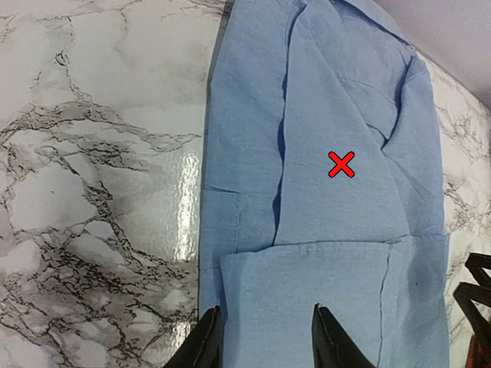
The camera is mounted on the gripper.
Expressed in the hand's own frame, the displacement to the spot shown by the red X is 6 centimetres to the right, 1 centimetre up and 13 centimetres forward.
